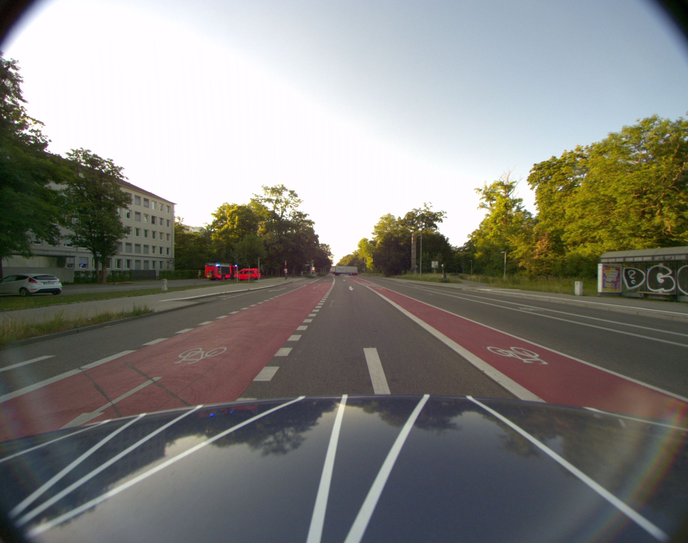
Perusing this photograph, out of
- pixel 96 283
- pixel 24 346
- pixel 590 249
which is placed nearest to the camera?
pixel 24 346

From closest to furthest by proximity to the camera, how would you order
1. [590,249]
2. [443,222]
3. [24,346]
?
[24,346], [590,249], [443,222]

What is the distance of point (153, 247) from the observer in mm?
51693

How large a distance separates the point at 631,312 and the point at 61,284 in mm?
31774

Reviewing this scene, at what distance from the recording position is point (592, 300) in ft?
47.7

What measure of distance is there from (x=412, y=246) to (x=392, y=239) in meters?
5.63

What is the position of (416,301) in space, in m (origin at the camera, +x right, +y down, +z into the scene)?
(4.07, 1.53, 13.74)

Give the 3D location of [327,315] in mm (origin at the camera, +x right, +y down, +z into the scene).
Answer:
(-663, 1574, 9165)

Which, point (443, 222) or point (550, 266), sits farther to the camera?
point (443, 222)

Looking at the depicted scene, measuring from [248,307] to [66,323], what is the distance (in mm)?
5846

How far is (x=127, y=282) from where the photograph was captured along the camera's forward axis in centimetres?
3168

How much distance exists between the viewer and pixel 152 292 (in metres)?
19.0

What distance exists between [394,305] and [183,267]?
190ft

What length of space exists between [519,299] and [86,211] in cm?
4565

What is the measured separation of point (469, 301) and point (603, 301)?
292 inches

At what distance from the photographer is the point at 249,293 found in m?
19.4

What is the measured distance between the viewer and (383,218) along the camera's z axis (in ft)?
256

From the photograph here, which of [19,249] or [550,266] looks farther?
[550,266]

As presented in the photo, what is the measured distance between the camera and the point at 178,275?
46718mm

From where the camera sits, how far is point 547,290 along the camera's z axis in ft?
64.4

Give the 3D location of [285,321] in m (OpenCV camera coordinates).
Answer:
(-2.05, 1.62, 8.24)

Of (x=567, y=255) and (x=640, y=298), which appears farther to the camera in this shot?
(x=567, y=255)

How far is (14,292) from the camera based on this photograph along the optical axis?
1516cm
